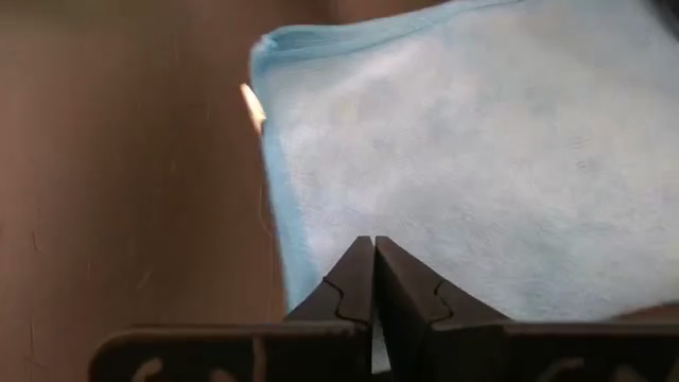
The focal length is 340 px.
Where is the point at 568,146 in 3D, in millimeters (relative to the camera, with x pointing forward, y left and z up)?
(137, -91, 19)

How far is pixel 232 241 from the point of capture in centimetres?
13.9

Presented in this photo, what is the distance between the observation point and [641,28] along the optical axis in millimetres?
150

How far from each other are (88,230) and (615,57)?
243 millimetres

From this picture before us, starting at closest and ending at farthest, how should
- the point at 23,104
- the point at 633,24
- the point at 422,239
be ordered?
the point at 422,239, the point at 633,24, the point at 23,104

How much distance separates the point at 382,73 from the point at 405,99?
0.018m

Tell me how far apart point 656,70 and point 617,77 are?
0.051 feet

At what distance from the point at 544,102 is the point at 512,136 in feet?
0.074

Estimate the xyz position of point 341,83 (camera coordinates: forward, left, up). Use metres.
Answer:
(0.158, 0.001, 0.051)

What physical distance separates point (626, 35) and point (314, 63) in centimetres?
14.1

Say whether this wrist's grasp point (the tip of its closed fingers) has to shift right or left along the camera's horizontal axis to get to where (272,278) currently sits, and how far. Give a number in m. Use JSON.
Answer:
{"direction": "left", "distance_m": 0.037}

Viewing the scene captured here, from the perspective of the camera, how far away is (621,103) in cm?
14.1

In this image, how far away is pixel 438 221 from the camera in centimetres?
13.1

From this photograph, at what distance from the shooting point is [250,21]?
19.8cm

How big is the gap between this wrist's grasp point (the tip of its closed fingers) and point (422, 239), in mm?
28

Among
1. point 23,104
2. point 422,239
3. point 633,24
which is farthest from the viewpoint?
point 23,104

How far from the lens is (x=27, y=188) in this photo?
16.2cm

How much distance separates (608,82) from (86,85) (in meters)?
0.260

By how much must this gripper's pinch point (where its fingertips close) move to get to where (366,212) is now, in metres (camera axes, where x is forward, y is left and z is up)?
(0.024, 0.001, 0.012)

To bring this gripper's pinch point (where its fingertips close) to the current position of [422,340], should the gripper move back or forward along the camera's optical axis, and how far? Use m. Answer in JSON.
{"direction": "back", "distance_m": 0.049}

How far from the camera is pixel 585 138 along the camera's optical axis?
5.41 inches

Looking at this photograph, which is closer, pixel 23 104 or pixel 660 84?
pixel 660 84

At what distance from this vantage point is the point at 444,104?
15.0 cm

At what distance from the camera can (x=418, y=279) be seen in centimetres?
7.5

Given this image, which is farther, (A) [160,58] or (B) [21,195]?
(A) [160,58]

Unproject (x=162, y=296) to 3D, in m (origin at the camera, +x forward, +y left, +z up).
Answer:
(0.132, 0.070, -0.040)

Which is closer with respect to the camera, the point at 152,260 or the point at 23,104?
the point at 152,260
